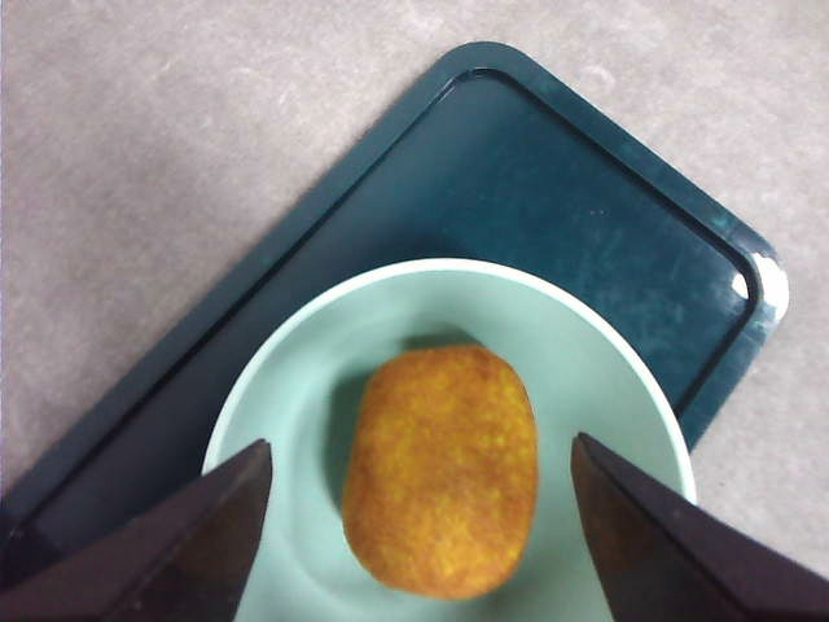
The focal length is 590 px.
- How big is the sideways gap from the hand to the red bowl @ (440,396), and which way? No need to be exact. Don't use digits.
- not in this picture
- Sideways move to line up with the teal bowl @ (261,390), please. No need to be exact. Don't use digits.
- left by four centimetres
